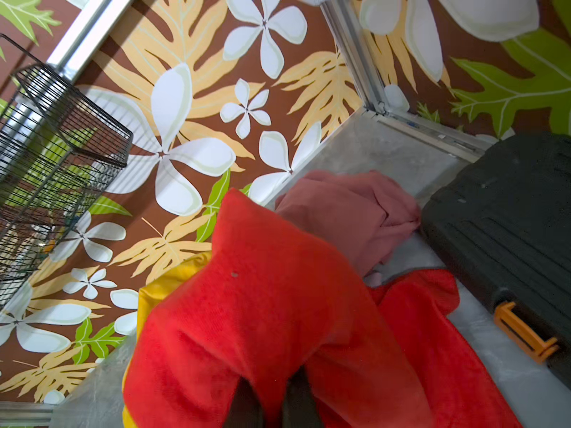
Camera-to-pixel <166, 136> range, in cm? A rough figure will do. Roughly 42 cm.
Could you estimate how far pixel <98, 122> is from the camera, in cm? A rough figure will do. Approximately 36 cm.
Compute the depth of pixel <464, 94> in camera coordinates. In cm, please. A rough figure will do. Approximately 35 cm.
Identify whichever of pixel <56, 207> and pixel <481, 383> lies farther from the camera. Pixel <56, 207> lies farther out.
Pixel <501, 222> or pixel <227, 107>, farther from camera? pixel <227, 107>
Give me the direct distance from pixel <98, 122> to pixel <227, 107>. In cm, please. A rough figure will do. Approximately 21 cm.
Kindly provide the distance between pixel <166, 136> and pixel <501, 222>. In cm, please. A rough figure will do. approx 47 cm
how far is it pixel <464, 94> to pixel <481, 383>
In cm, please. A rough figure will do. It's about 33 cm.
